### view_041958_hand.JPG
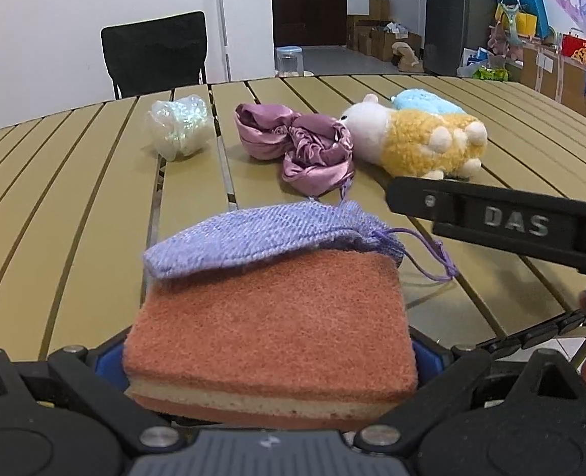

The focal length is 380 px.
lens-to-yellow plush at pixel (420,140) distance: 10 in
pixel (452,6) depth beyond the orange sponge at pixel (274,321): 82 in
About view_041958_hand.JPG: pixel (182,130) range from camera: 12 in
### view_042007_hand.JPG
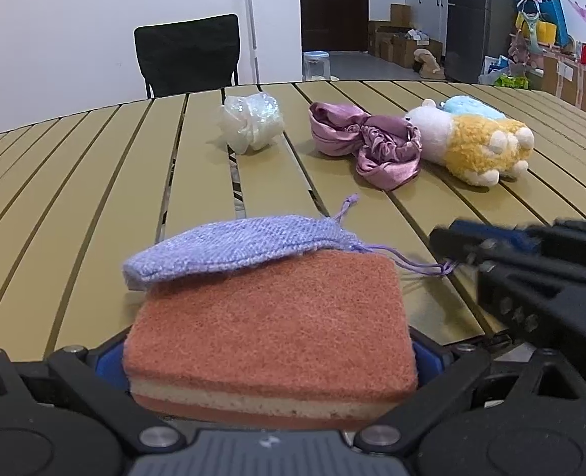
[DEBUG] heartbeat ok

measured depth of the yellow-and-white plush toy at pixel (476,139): 11 in
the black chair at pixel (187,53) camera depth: 44 in
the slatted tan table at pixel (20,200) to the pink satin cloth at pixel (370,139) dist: 13 in
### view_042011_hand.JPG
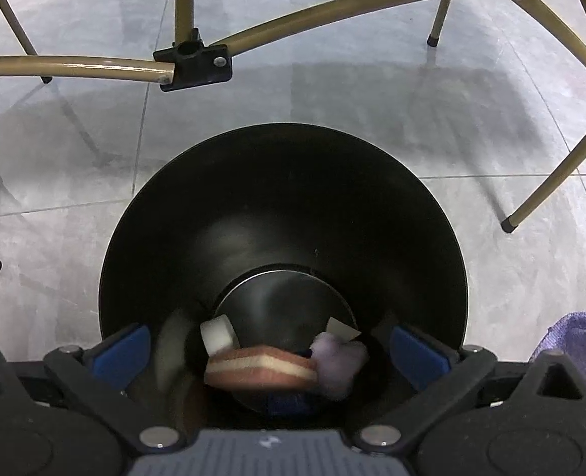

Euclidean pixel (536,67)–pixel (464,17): 8 in
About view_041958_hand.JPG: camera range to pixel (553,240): 4 in
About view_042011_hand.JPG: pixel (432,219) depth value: 9 in
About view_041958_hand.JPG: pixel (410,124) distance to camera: 10 in
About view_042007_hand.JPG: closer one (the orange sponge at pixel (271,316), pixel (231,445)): pixel (231,445)
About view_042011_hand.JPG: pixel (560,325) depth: 7 in
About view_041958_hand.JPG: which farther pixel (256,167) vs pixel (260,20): pixel (260,20)
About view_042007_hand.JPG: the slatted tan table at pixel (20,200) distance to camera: 12 in
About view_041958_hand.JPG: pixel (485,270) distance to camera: 8 in
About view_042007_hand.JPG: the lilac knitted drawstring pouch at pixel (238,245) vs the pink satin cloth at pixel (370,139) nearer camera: the lilac knitted drawstring pouch
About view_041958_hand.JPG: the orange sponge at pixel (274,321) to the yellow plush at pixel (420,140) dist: 8 in
